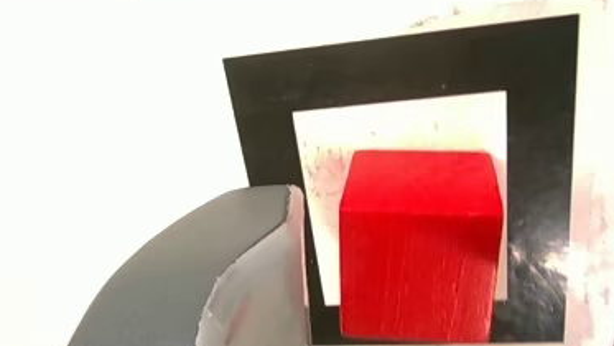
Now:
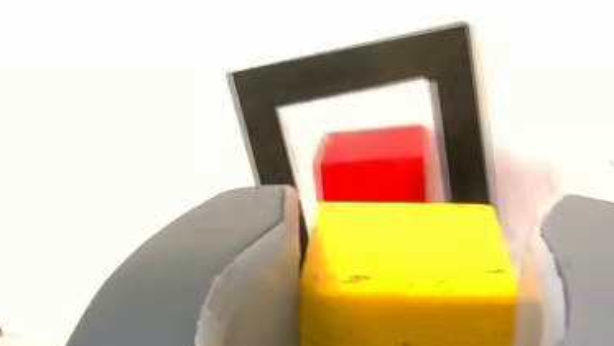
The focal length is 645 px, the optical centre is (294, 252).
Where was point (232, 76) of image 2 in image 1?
[229, 64]
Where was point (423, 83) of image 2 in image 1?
[501, 95]
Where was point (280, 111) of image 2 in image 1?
[296, 117]
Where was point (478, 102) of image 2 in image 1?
[573, 129]
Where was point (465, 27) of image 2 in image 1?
[575, 20]
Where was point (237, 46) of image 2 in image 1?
[241, 21]
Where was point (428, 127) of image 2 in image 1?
[500, 155]
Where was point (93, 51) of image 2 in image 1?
[39, 11]
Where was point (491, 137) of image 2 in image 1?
[584, 177]
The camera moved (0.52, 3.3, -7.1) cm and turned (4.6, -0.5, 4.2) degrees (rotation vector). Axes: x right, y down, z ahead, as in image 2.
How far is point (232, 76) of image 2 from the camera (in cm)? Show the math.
Match in image 1: (229, 64)
Lens distortion: small
Without the rotation = (229, 64) rotated by (-4.6, 0.5, -4.2) degrees = (224, 124)
Shift in y = 124 - 76 = 48 px
Pixels from centre = 124 - 252 = -128 px
Depth = (focal length * move down - pixels from centre * move ahead) / shift = (645 * 3.3 - (-128) * (-7.1)) / 48 = (2128.5 - 908.8) / 48 = 1219.7 / 48 = 25.4 cm
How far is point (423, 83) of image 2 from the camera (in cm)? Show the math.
Match in image 1: (501, 95)
Lens distortion: small
Without the rotation = (501, 95) rotated by (-4.6, 0.5, -4.2) degrees = (494, 134)
Shift in x = 494 - 423 = 71 px
Pixels from centre = 494 - 294 = 200 px
Depth = (focal length * move right - pixels from centre * move ahead) / shift = (645 * 0.52 - 200 * (-7.1)) / 71 = (335.4 - (-1420)) / 71 = 1755.4 / 71 = 24.7 cm
